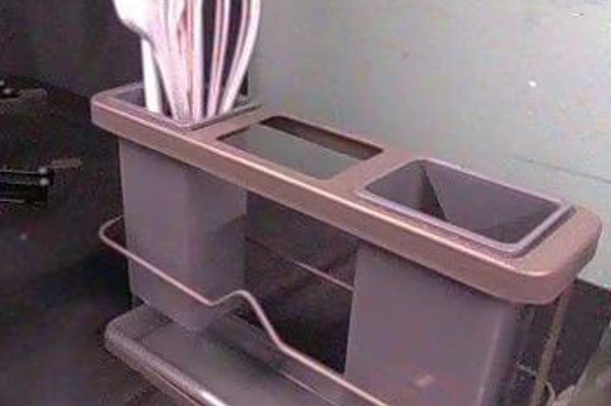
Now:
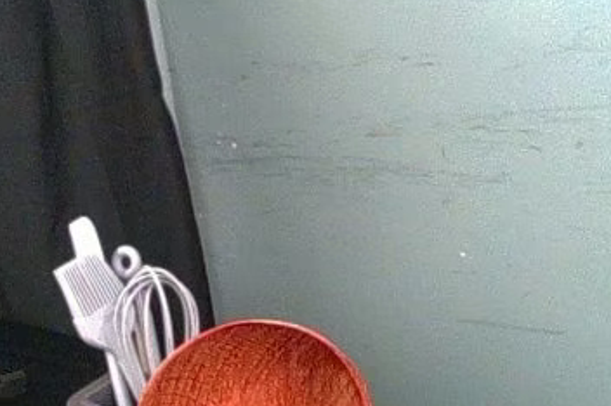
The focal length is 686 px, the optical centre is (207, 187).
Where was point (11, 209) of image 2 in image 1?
out of view
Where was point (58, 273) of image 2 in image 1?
out of view
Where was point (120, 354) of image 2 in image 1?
[160, 44]
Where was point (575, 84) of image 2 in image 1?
out of view
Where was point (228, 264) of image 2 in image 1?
[272, 65]
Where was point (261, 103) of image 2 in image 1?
out of view
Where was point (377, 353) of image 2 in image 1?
hidden
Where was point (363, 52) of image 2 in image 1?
out of view
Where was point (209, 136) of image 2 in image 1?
out of view
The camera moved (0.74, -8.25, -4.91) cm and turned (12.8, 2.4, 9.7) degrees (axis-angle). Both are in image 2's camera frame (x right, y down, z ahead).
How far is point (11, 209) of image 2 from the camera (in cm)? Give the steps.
In image 1: out of view, so can't triangulate
Depth by eye ≈ 94.6 cm
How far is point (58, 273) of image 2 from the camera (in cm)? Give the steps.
In image 1: out of view, so can't triangulate
Depth by eye ≈ 37.9 cm
